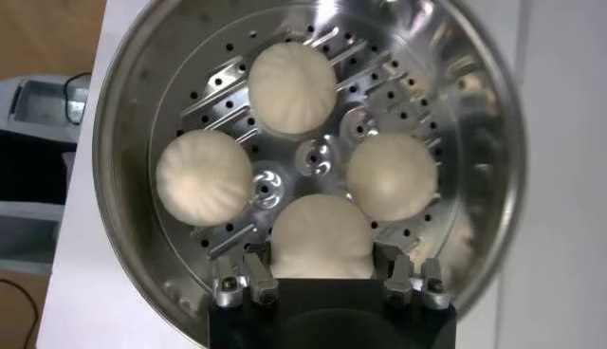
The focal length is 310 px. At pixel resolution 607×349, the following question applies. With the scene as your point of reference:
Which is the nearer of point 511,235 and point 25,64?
point 511,235

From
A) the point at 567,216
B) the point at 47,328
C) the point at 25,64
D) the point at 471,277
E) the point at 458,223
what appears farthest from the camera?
the point at 25,64

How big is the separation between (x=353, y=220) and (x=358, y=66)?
0.152m

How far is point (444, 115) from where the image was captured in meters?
0.283

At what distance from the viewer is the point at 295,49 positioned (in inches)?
9.74

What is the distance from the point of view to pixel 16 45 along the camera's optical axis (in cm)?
110.4

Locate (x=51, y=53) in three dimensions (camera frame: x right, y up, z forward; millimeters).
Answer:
(-923, 442, 1113)

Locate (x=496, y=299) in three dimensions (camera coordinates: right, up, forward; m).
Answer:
(0.269, -0.175, 0.437)

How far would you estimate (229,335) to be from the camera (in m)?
0.126

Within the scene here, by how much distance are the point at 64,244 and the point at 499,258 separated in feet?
1.575

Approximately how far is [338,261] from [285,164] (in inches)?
4.21

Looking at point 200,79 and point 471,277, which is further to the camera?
point 200,79

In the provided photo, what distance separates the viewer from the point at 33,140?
31.54 inches

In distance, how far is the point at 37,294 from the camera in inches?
38.73

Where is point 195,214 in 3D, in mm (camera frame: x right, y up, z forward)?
(-83, -29, 232)

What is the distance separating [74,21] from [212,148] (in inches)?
51.41

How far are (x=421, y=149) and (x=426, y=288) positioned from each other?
133mm

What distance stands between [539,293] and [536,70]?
0.326m

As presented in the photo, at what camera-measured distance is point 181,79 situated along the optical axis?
10.46 inches

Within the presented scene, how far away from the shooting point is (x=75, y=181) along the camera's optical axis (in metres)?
0.399

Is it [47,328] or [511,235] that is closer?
[511,235]

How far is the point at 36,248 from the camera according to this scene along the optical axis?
0.842 metres

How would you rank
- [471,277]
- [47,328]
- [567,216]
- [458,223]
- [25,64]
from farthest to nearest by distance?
[25,64] → [567,216] → [47,328] → [458,223] → [471,277]
